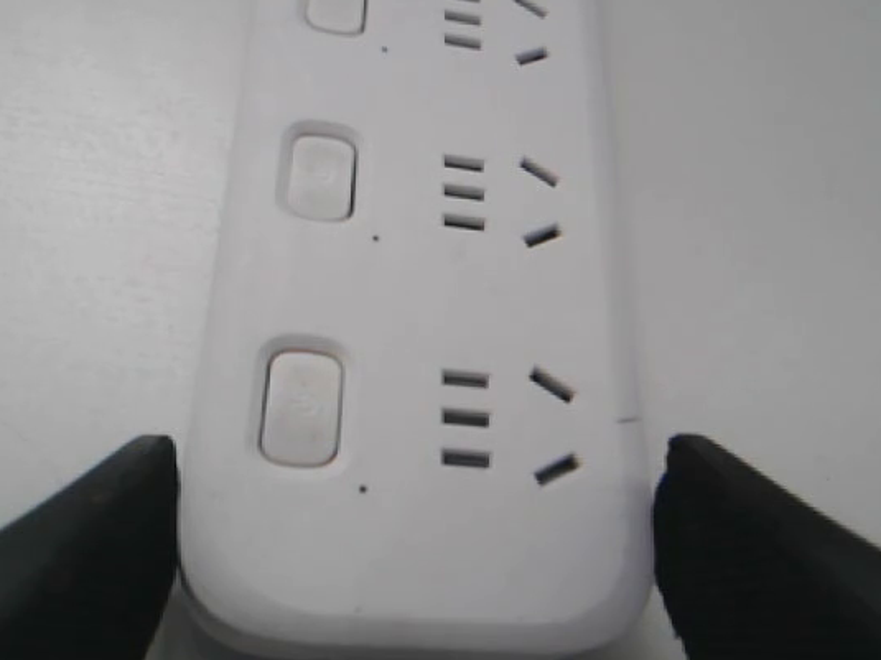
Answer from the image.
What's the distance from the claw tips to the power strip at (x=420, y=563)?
Roughly 1 cm.

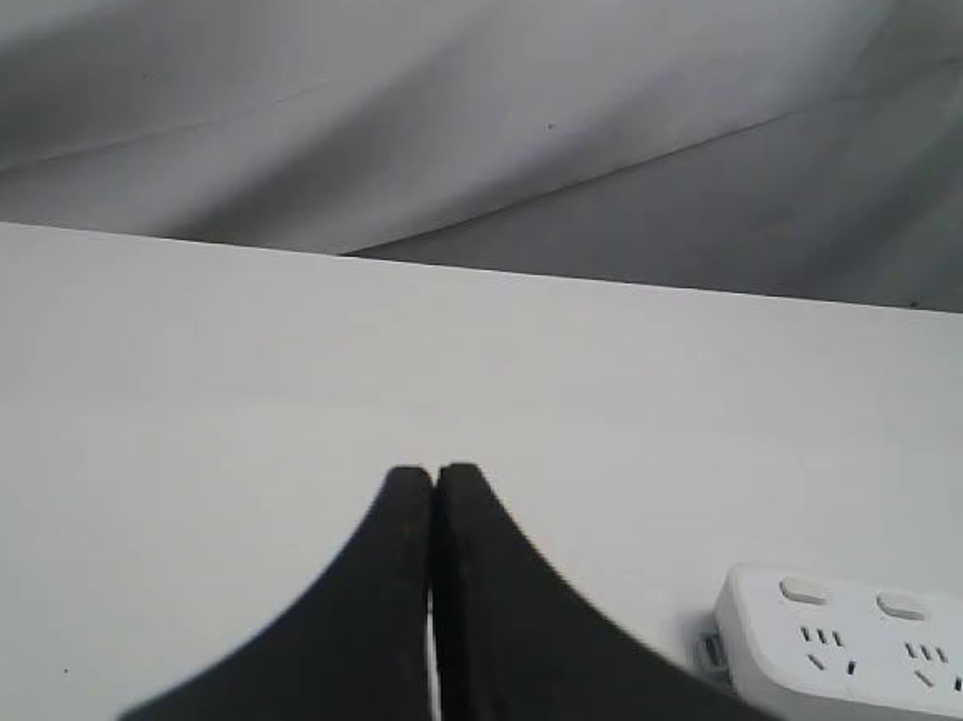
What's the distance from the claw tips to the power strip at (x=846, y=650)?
Roughly 28 cm.

